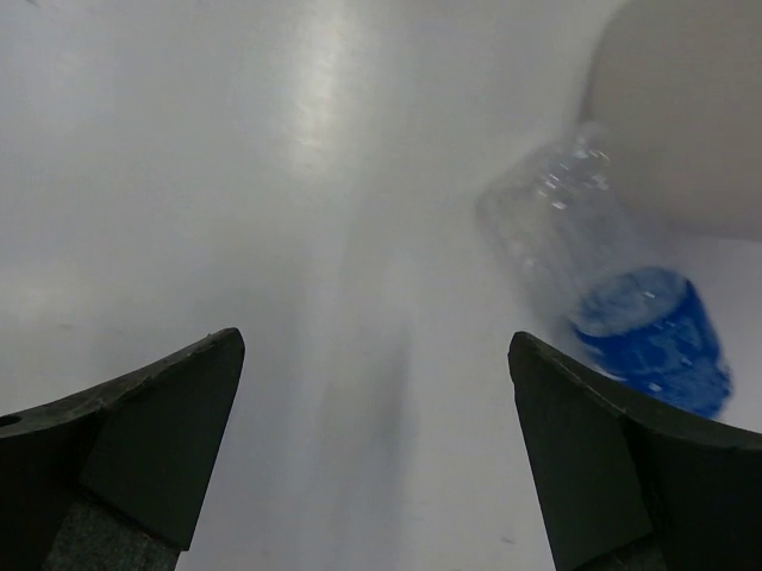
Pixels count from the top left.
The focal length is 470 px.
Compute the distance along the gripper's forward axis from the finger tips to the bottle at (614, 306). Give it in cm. 7.4 centimetres
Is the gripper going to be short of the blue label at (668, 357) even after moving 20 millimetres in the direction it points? yep
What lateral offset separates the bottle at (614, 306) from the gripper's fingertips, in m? right 0.128 metres
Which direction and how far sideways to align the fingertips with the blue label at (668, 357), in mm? right 144 millimetres
